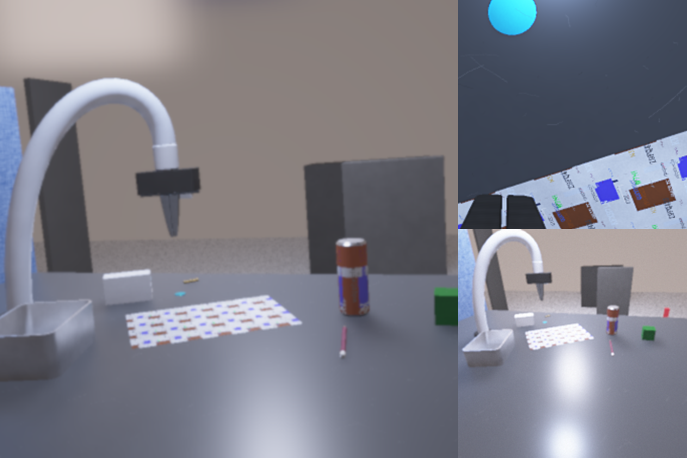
### the coin at [512, 11] or point [541, 135] nearer to camera
coin at [512, 11]

### Tell me the distance from the viewpoint to point [561, 53]. Answer in cm.
23.8

### Give me the range from the camera to point [490, 78]. Answer in cm.
24.1

